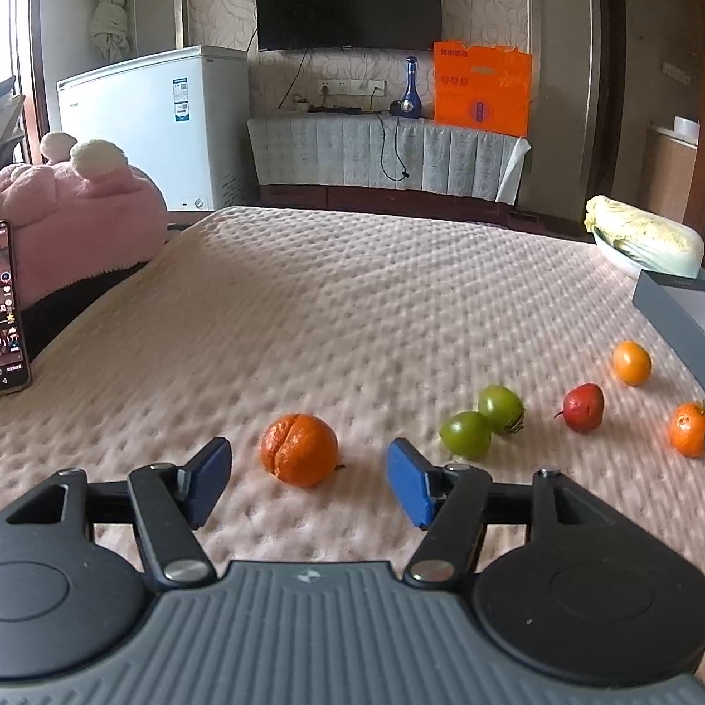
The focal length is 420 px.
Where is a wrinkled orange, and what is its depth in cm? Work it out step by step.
Position in the image: (299, 449)
Endpoints: (268, 426), (332, 473)
Apparent span = √((332 − 268)² + (473 − 426)²) = 79 px
Actual span ≈ 4.1 cm
Distance from the camera = focal length × actual span / apparent span = 420 × 4.1 / 79 = 21.8 cm
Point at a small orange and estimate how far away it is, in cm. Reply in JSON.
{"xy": [632, 363], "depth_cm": 25.4}
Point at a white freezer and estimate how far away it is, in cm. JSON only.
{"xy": [156, 123], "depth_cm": 153.6}
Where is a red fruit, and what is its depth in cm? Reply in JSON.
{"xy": [583, 407], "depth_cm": 22.0}
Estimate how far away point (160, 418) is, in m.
0.253
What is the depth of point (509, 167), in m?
1.498
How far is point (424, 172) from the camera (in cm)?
164.1
